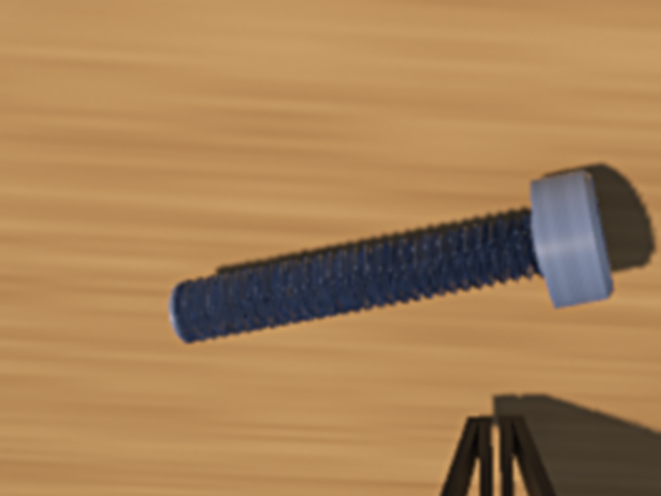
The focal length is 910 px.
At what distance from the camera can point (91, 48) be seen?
0.107 m

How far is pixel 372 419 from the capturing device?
13.6cm

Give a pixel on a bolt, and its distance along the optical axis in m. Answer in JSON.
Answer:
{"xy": [412, 270], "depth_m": 0.105}

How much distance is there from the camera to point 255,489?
0.488 ft

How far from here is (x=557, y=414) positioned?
13.1 cm

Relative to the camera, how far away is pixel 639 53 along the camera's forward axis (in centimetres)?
9.6

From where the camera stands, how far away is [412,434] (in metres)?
0.137
